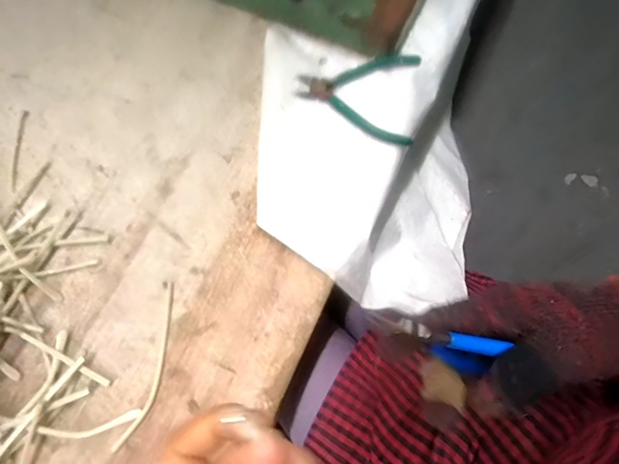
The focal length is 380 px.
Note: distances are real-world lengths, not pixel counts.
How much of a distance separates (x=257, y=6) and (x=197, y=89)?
113mm

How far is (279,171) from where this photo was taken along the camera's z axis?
359mm

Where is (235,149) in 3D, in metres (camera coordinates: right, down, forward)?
(-0.074, -0.082, 0.381)

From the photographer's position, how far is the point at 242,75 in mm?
406

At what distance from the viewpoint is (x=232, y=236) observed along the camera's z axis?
0.35 meters

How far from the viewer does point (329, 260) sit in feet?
1.10

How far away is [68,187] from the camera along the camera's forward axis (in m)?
0.38

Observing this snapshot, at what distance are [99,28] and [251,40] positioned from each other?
0.18 meters

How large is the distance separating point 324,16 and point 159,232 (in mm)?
266

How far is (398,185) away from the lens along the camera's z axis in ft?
1.60

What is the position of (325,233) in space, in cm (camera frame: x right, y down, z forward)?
(1.5, 0.1, 34.6)

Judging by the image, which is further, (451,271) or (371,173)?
(451,271)

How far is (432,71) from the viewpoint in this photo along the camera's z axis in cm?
39.6

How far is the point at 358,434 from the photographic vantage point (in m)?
0.40

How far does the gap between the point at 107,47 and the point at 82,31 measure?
0.04m

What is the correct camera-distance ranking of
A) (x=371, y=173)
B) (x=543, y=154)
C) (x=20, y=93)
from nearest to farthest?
(x=371, y=173), (x=20, y=93), (x=543, y=154)

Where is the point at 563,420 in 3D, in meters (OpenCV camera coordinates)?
(0.211, 0.157, 0.318)

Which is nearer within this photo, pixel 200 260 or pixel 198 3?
pixel 200 260

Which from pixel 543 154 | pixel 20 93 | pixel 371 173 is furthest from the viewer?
pixel 543 154

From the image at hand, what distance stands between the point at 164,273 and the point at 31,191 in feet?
0.55

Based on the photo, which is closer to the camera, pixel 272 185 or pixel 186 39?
pixel 272 185

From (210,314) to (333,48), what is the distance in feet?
0.95

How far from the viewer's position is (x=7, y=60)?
1.408 ft
